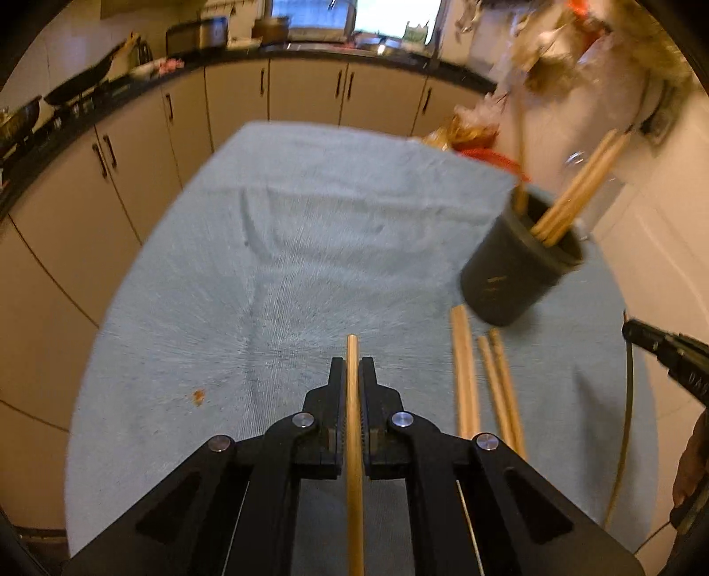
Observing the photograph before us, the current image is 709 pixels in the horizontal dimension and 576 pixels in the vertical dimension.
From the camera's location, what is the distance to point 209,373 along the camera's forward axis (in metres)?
0.165

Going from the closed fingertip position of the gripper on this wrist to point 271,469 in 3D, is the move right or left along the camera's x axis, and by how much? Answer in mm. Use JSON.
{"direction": "left", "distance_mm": 19}

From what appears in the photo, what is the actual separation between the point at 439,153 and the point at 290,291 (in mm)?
377

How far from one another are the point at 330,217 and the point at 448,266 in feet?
0.419

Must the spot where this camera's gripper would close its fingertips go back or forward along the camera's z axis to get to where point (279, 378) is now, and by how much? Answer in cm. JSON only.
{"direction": "forward", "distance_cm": 4.3}

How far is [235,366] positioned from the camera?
6.75 inches

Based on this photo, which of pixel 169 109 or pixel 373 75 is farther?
pixel 373 75

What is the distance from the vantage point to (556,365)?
0.690ft

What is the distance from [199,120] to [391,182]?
4.319 feet

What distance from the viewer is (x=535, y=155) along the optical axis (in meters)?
0.700

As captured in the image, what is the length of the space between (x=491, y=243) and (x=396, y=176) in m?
0.193

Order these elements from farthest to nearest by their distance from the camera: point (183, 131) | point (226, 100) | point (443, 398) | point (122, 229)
point (226, 100), point (183, 131), point (122, 229), point (443, 398)

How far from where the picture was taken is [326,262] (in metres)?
0.235

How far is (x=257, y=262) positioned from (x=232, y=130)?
1401mm

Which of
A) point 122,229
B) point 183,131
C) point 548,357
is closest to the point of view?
point 548,357

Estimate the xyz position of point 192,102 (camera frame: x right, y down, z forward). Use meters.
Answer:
(-0.766, -0.922, 0.888)

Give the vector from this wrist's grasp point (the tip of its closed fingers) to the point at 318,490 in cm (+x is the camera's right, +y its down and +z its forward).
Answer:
(-2.1, 8.5, 0.5)

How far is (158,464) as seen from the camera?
0.391ft

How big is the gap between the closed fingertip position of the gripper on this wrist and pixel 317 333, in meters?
0.071

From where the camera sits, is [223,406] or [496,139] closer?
[223,406]

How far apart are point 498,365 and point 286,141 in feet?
1.311

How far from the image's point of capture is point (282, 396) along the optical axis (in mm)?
166

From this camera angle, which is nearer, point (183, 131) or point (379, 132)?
point (183, 131)

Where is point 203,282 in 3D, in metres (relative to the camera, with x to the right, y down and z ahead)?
(-0.125, -0.011, 0.203)

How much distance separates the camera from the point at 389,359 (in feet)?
0.636

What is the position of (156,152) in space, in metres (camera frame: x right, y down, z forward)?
(-0.798, -0.580, 0.778)

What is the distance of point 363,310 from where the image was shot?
0.214 m
